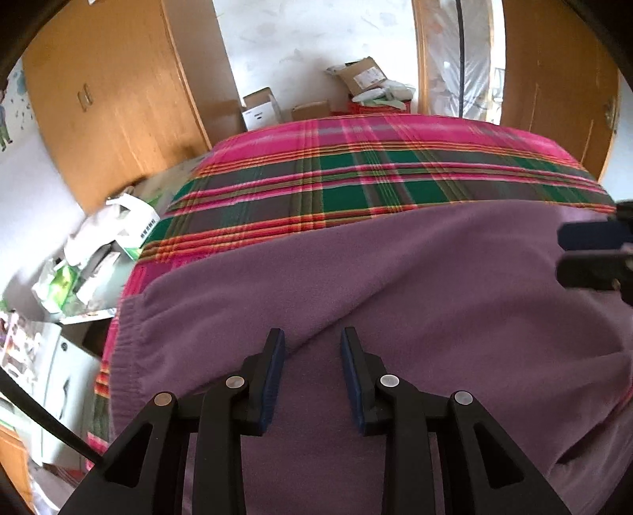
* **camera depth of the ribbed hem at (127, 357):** 0.12 m
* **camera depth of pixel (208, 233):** 0.21 m
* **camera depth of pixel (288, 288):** 0.14 m
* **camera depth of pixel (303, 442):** 0.09 m
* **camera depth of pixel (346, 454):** 0.09 m
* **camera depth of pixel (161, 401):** 0.06 m
